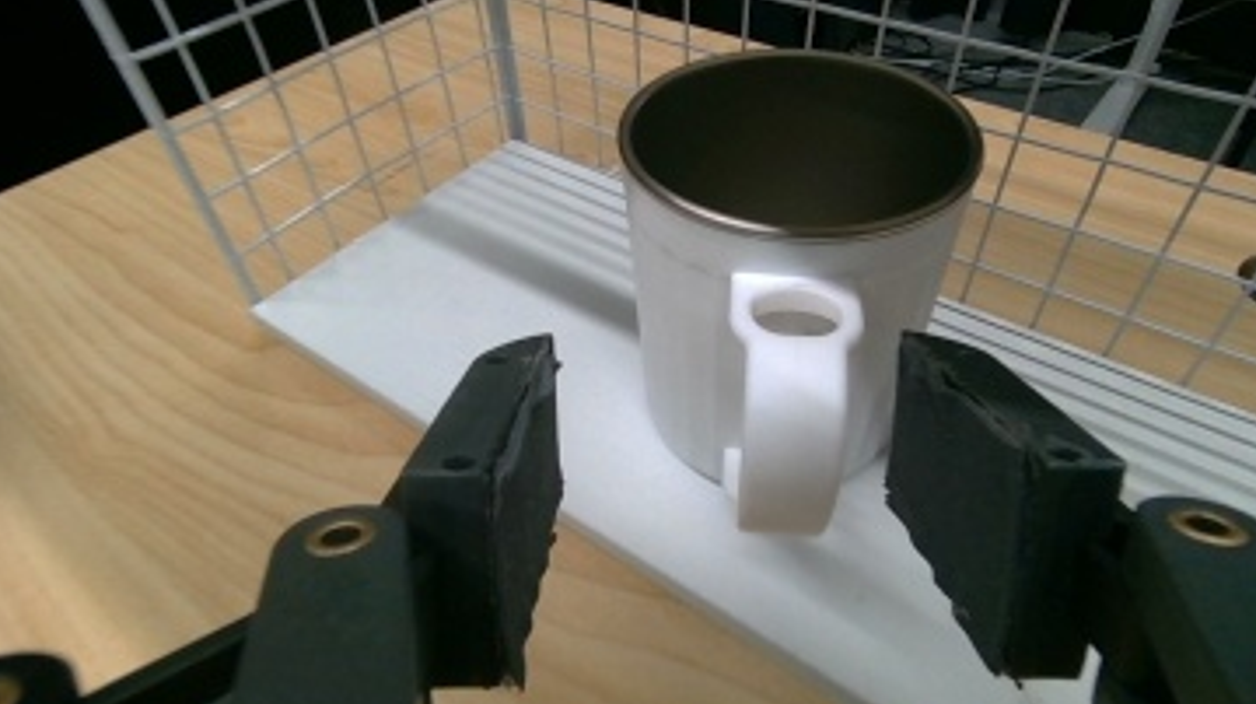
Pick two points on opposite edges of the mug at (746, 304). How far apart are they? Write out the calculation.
True size ≈ 12.8 cm
Edges: (692, 467), (830, 55)
Apparent size = √((830 - 692)² + (467 - 55)²) = 434 px
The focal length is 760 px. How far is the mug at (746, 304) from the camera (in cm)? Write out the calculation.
Distance from the camera = focal length · true size / apparent size = 760 · 12.8 / 434 = 22.4 cm
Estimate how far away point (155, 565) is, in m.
0.236
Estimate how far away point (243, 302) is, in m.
0.323
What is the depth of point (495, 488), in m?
0.070
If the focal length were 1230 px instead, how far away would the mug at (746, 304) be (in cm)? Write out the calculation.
Distance from the camera = focal length · true size / apparent size = 1230 · 12.8 / 434 = 36.3 cm
